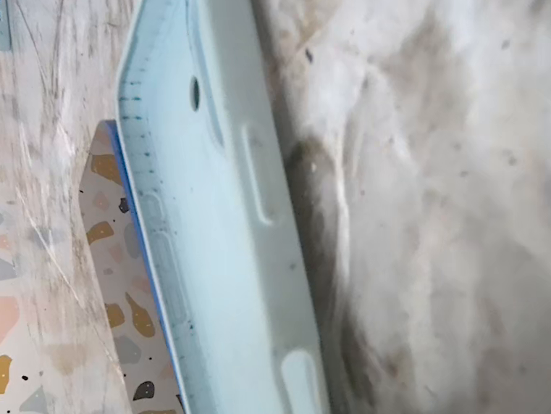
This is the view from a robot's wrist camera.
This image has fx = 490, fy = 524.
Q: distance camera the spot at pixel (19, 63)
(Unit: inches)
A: around 13.8 in
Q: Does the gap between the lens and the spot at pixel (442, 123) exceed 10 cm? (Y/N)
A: N
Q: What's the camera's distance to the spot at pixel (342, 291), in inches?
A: around 3.6 in
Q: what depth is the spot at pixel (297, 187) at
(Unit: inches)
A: around 3.9 in
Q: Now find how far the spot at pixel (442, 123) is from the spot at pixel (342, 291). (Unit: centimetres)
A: around 3.5 cm
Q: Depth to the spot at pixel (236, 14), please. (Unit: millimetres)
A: around 102 mm
